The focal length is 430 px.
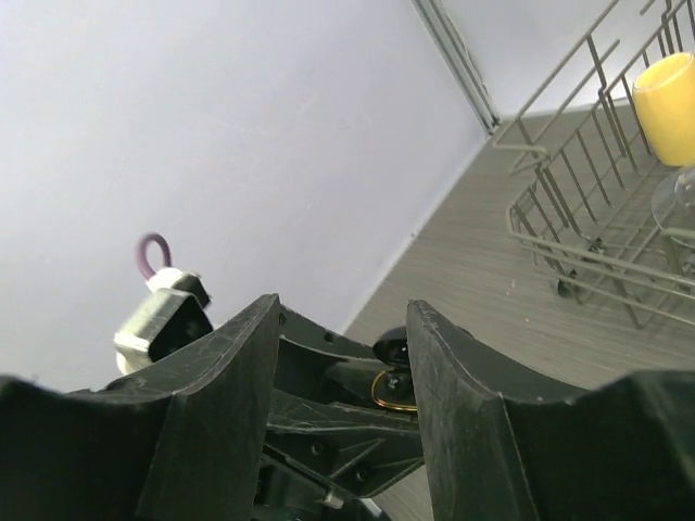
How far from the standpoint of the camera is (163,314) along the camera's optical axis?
21.9cm

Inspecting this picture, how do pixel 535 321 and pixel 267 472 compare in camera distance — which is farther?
pixel 535 321

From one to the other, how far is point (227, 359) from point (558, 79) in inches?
33.60

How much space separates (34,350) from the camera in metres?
0.562

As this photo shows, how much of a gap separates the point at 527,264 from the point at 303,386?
0.440 m

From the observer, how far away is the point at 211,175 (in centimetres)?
64.7

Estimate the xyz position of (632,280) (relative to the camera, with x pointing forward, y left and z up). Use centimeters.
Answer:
(33.5, -22.5, -1.6)

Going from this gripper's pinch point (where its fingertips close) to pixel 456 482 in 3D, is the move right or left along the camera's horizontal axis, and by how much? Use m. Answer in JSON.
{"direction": "right", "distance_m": 0.025}

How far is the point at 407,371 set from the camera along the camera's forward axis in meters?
0.211

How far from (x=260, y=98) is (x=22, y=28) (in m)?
0.298

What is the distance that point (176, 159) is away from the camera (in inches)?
24.26

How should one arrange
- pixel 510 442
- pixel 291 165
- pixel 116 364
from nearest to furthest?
pixel 510 442 < pixel 116 364 < pixel 291 165

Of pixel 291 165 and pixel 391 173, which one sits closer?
pixel 291 165

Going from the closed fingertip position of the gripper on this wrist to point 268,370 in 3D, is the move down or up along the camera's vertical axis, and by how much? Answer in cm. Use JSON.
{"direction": "down", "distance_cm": 1.9}

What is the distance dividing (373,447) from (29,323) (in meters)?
0.553

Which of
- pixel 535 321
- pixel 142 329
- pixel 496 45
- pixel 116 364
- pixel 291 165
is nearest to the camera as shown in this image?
pixel 142 329

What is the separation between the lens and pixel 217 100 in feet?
2.075

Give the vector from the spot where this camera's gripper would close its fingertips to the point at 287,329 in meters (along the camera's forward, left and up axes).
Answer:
(0.098, 0.033, -0.022)

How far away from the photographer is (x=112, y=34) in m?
0.546

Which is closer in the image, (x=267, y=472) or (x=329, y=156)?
(x=267, y=472)

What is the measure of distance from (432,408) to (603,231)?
1.694 ft

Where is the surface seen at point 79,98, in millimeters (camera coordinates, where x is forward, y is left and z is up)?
(540, 346, 207)

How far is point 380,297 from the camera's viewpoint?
0.737 meters

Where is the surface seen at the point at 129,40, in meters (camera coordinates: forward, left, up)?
(0.557, 0.291, 0.291)

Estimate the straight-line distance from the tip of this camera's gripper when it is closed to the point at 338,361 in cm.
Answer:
9.7

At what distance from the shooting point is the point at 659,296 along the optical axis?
44.5 centimetres

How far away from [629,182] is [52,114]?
0.744 metres
